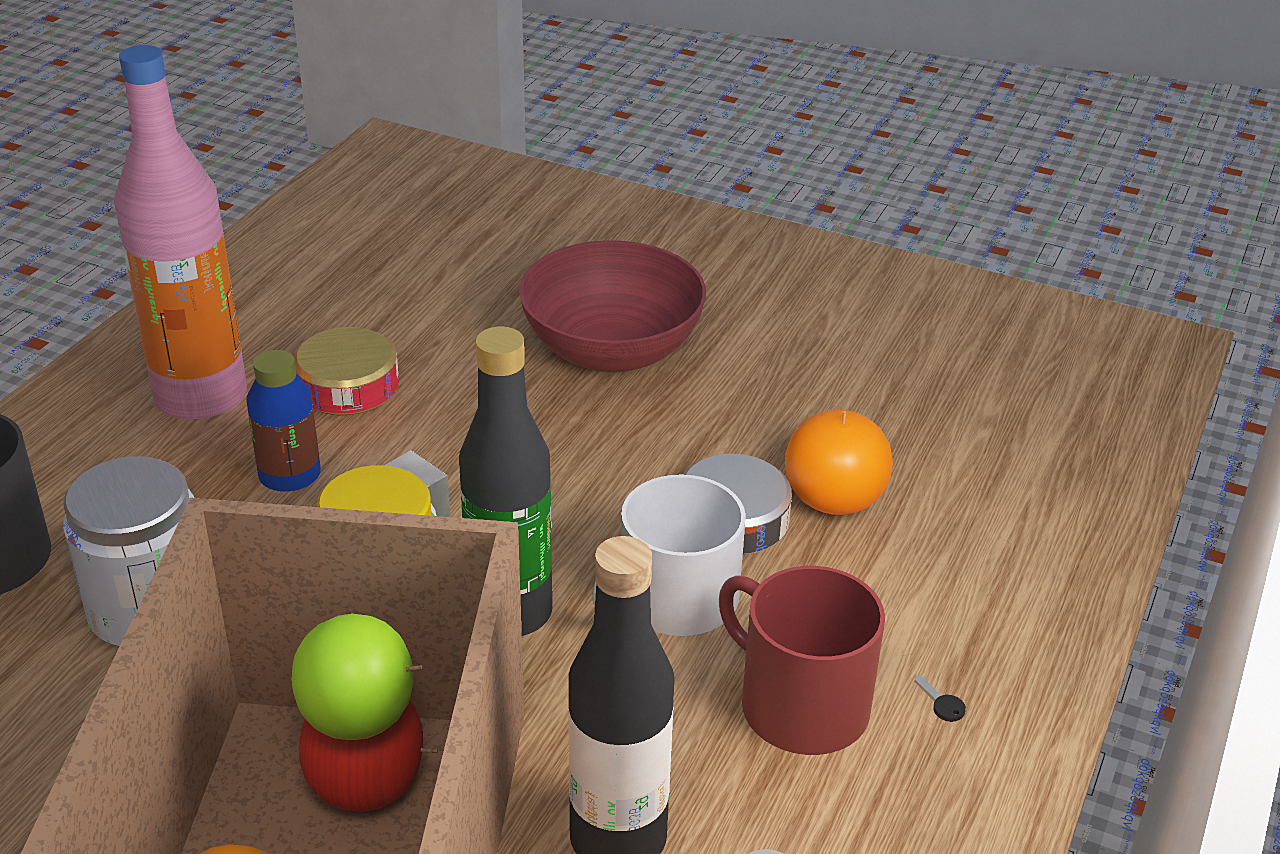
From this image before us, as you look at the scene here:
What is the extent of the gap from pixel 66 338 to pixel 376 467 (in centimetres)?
178.4

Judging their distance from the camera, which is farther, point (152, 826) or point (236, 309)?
point (236, 309)

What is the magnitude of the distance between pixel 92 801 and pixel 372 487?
28.6 cm

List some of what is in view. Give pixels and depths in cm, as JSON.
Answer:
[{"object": "mug", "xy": [686, 529], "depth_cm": 119.9}]

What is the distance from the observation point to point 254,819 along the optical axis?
3.323 feet

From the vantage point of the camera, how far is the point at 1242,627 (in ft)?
2.571

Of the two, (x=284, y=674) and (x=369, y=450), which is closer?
(x=284, y=674)

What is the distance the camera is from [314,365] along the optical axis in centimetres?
133.7

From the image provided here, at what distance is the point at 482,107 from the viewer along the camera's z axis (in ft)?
9.792

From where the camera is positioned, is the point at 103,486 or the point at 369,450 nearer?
the point at 103,486

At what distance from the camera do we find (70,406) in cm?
134.4

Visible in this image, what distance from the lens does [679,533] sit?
120.2 centimetres

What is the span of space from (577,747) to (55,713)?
0.377m

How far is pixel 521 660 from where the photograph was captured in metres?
1.050

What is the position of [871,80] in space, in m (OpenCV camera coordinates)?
(0.491, -0.735, 3.491)

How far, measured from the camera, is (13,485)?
1.136 m

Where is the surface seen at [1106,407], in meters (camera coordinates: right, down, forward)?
(0.389, -0.016, 1.372)

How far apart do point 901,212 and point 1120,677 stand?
6.615ft
